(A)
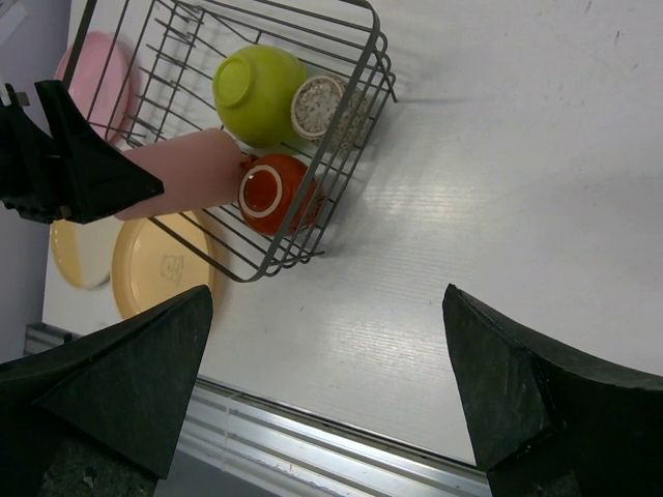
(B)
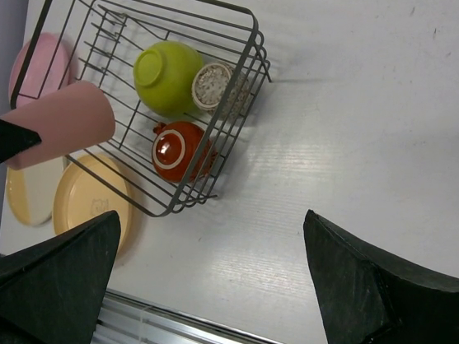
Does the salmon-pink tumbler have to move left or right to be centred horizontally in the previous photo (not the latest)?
right
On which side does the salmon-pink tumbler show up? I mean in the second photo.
left
